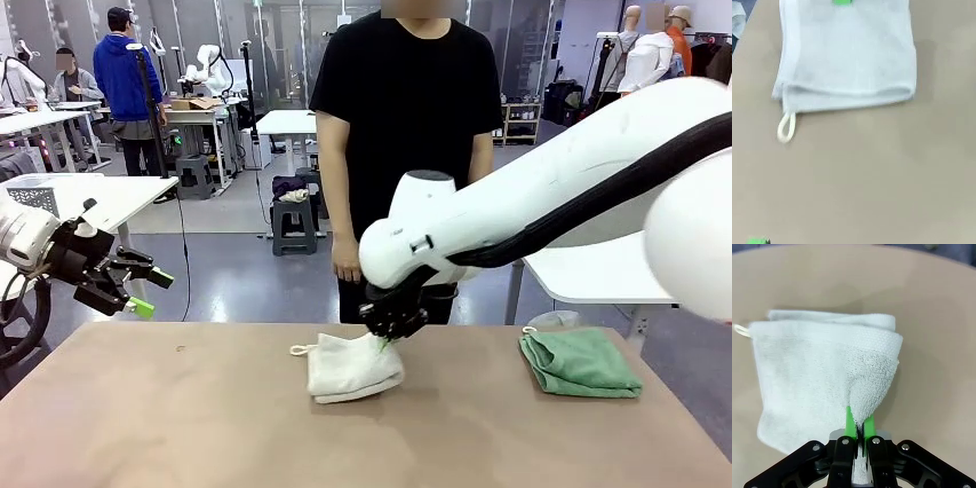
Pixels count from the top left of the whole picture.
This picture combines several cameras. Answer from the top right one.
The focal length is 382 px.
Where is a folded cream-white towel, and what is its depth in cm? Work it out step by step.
Position in the image: (849, 44)
Edge pixels: (779, 65), (915, 47)
Apparent size = √((915 − 779)² + (65 − 47)²) = 137 px
True size ≈ 17.1 cm
Distance from the camera = focal length × true size ÷ apparent size = 382 × 17.1 ÷ 137 = 47.7 cm
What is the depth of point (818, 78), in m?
0.46
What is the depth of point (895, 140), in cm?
42.3
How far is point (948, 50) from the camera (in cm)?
50.1
